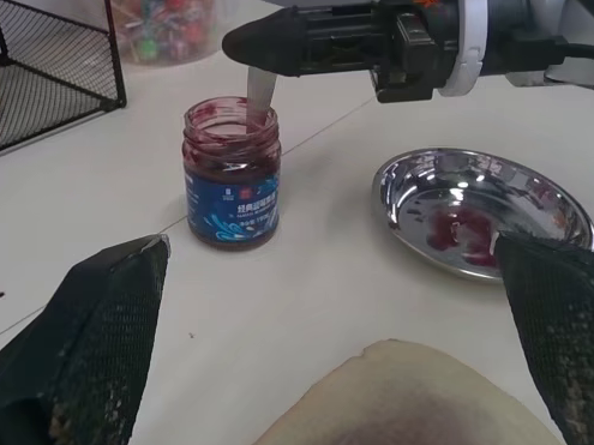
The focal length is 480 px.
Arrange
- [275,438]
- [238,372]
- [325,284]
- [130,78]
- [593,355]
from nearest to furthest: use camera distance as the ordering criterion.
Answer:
[593,355] → [275,438] → [238,372] → [325,284] → [130,78]

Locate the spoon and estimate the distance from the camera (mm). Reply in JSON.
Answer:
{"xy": [259, 88], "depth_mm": 258}

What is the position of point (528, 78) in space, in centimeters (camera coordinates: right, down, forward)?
(11.1, -6.9, 22.5)

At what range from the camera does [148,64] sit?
0.524 meters

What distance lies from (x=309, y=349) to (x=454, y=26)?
0.166m

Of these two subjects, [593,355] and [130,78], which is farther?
[130,78]

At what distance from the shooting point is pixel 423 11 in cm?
20.2

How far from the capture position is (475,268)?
0.891ft

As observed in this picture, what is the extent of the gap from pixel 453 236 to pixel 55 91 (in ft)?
1.264

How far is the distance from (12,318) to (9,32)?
0.416 meters

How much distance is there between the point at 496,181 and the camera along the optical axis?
0.348m

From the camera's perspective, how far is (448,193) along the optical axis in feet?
1.151

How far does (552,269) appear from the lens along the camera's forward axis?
0.081 m

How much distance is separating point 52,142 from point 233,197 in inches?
7.92

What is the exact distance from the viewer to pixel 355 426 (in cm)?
19.9

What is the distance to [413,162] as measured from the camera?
13.85 inches

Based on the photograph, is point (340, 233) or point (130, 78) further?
point (130, 78)

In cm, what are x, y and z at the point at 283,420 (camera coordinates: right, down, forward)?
(-0.6, 8.4, 20.2)
